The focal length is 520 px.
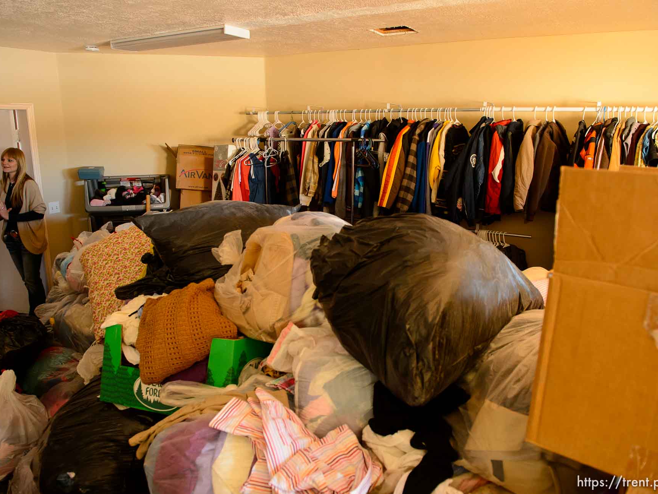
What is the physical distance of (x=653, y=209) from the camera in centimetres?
66

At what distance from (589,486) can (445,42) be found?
382cm

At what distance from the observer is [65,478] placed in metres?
1.71

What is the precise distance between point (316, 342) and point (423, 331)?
446mm

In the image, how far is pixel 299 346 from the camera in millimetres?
1485

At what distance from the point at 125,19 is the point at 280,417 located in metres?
2.95

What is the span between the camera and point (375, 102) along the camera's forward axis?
4.68 metres

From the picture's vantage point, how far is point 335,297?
4.43 feet

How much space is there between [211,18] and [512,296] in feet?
9.08

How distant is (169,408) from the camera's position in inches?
68.4

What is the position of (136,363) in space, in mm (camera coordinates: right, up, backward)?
(-675, -409, -1809)

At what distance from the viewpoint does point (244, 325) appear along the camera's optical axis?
1.74m

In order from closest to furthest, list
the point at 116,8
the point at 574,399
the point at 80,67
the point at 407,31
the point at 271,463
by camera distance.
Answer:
the point at 574,399
the point at 271,463
the point at 116,8
the point at 407,31
the point at 80,67

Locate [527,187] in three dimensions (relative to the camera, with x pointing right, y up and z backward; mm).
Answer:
(1345, 404, -3514)

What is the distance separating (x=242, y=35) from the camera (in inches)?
146

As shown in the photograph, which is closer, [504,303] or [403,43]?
[504,303]

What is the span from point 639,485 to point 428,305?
0.51m

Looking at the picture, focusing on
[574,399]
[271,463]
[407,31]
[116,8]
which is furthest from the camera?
[407,31]

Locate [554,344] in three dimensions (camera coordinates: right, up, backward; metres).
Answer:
(0.33, -0.14, -0.76)

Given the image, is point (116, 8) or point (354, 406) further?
point (116, 8)

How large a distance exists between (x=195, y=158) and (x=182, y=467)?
13.2 feet

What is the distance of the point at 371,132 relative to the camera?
4.18 m

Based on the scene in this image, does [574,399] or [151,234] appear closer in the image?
[574,399]
